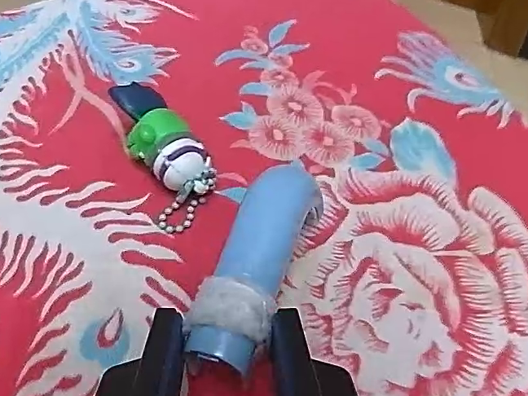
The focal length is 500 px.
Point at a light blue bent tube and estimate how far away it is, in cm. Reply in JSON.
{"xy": [235, 304], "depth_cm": 11.8}
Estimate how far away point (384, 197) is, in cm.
18.0
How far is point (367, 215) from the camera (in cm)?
17.4
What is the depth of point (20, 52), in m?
0.23
